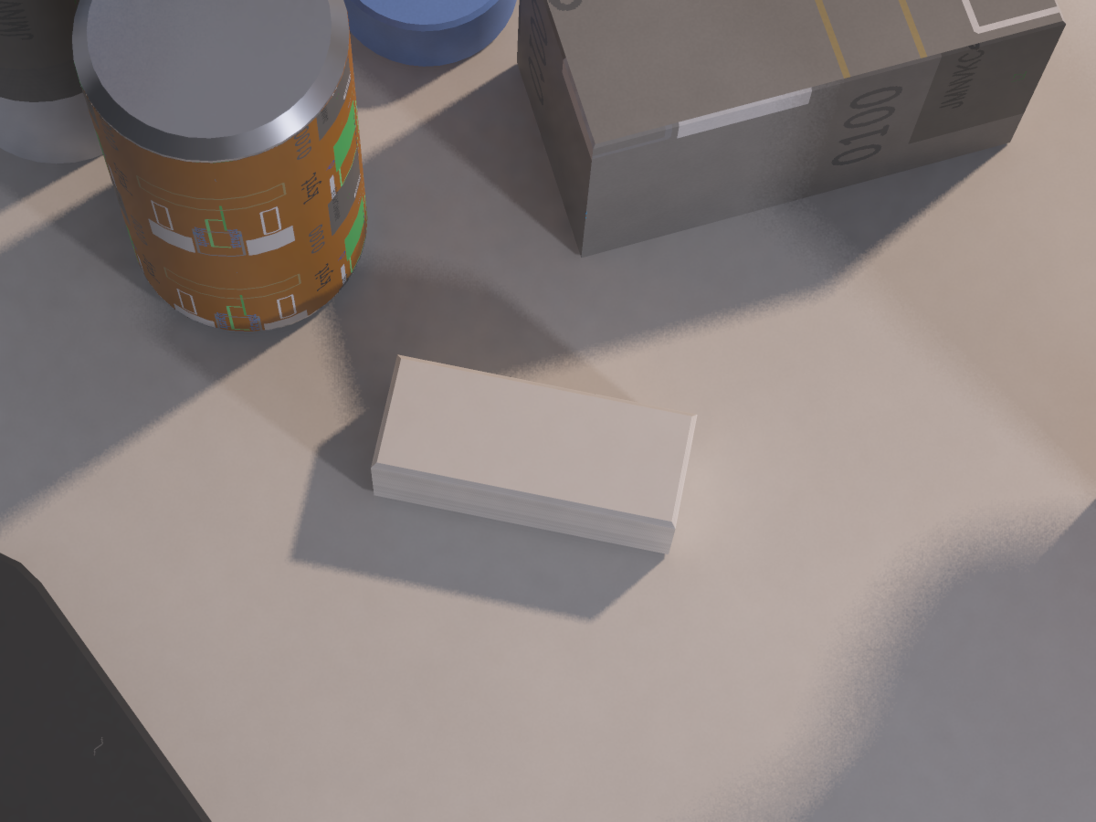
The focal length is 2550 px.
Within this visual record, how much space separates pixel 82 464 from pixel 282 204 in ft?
0.363

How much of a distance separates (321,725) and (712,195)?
180 millimetres

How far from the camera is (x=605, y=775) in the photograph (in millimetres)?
673

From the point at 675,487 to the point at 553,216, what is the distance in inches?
3.85

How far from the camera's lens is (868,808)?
0.672 meters

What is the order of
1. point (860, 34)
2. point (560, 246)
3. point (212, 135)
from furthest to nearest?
1. point (560, 246)
2. point (860, 34)
3. point (212, 135)

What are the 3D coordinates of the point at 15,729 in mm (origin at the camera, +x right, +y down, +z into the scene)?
(-138, 83, 662)

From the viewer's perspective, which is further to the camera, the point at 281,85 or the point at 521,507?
the point at 521,507

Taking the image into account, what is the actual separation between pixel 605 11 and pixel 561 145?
0.164 ft

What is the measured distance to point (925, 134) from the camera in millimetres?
710

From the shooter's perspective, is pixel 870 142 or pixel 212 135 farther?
pixel 870 142

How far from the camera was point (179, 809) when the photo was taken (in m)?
0.657

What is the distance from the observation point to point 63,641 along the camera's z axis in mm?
670

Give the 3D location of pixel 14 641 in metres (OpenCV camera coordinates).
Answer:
(-0.140, 0.061, 0.670)

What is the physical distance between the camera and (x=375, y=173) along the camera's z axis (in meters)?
0.727

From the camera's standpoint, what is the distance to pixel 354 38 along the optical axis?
0.741m

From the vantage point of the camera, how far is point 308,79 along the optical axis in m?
0.602

